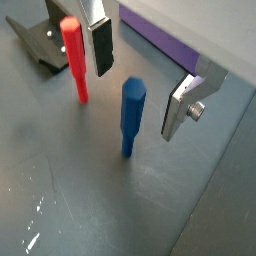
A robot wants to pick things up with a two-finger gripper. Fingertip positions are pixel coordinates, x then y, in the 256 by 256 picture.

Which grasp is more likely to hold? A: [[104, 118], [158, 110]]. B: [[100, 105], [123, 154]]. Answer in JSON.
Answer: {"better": "A", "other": "slips"}

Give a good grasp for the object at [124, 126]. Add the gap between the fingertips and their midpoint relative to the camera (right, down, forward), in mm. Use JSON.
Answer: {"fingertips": [[111, 110], [152, 118]], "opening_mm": 45, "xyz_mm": [7, -11, 169]}

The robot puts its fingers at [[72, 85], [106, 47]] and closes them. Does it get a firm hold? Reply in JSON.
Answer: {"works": false, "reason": "misses"}

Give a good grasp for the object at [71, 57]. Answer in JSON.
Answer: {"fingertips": [[58, 57], [92, 49]]}

